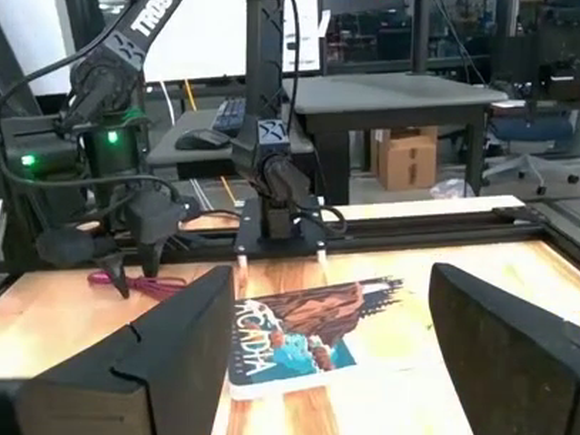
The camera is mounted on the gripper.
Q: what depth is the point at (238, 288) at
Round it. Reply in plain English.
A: The depth is 22 inches.
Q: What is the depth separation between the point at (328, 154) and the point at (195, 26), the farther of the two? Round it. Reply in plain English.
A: 71 inches.
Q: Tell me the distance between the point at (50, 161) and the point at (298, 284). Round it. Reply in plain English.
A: 12 inches
